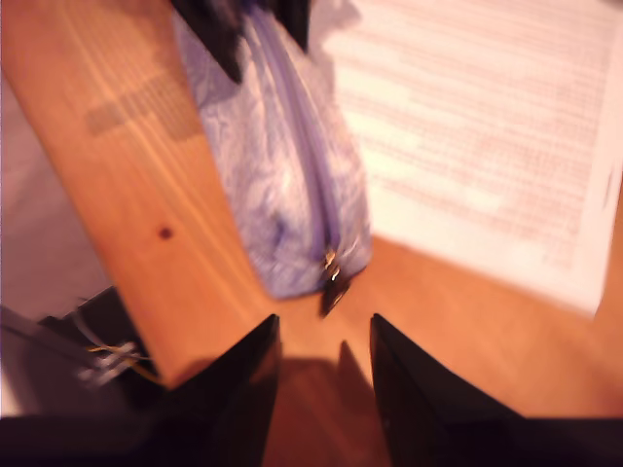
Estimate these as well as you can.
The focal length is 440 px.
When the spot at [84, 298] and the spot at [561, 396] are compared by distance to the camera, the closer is the spot at [561, 396].
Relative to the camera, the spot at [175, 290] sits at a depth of 225mm.
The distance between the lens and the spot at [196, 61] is 238mm.
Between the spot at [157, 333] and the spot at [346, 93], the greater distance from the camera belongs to the spot at [346, 93].
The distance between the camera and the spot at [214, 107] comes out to 233mm.
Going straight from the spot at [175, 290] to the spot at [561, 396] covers 192mm.
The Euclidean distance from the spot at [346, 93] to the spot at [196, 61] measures 90mm.
